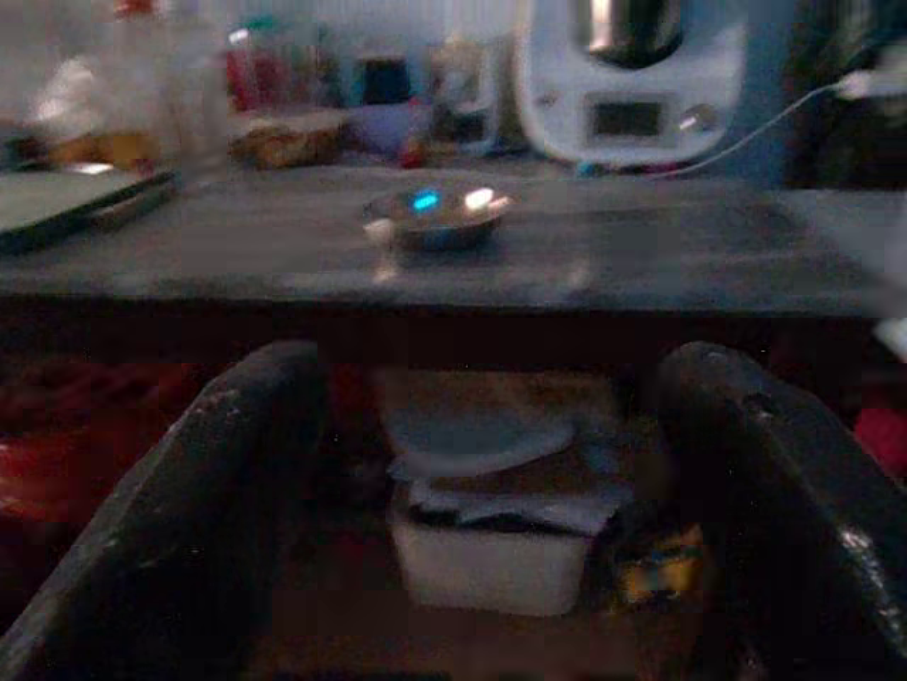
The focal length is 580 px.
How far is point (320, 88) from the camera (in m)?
0.920
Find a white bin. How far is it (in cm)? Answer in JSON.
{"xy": [512, 573], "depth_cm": 88.0}
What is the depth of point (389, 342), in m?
0.461
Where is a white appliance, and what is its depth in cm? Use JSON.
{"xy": [590, 109], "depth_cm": 73.0}
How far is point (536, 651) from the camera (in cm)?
87.2
